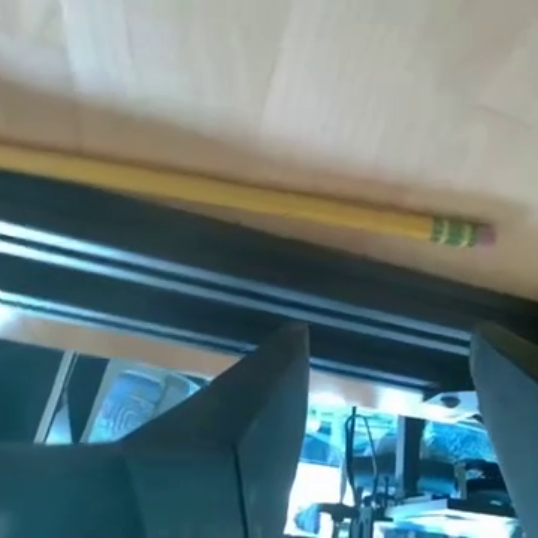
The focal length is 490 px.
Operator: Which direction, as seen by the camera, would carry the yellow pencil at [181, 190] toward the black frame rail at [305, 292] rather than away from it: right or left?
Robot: right
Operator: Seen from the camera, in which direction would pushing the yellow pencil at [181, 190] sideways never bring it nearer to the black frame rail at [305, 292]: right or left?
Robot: left
